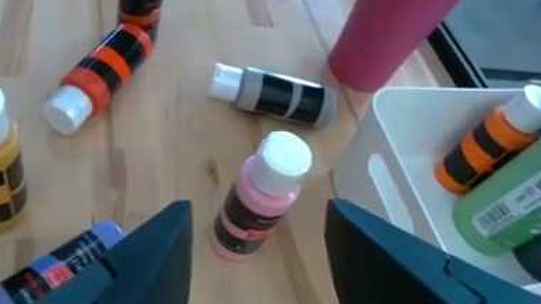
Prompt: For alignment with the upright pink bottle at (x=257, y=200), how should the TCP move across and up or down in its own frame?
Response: Shift 0.6 centimetres to the right and 5.5 centimetres down.

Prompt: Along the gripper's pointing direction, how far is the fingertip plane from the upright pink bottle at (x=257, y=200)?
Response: About 11.7 centimetres, forward only.

